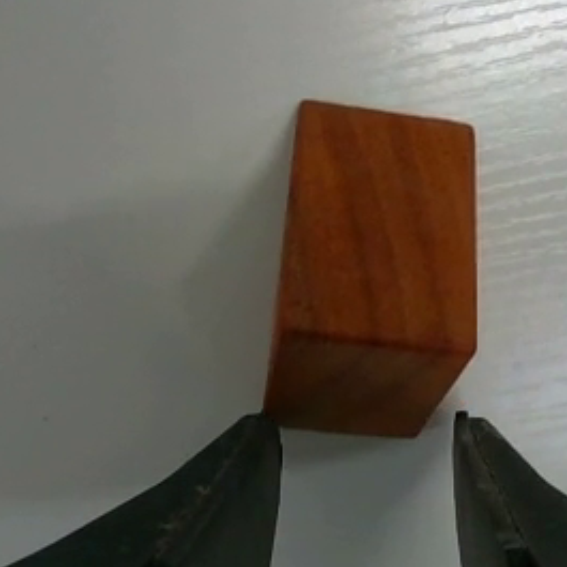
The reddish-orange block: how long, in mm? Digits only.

56

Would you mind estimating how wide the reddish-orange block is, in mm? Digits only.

29

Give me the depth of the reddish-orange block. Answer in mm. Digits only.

122

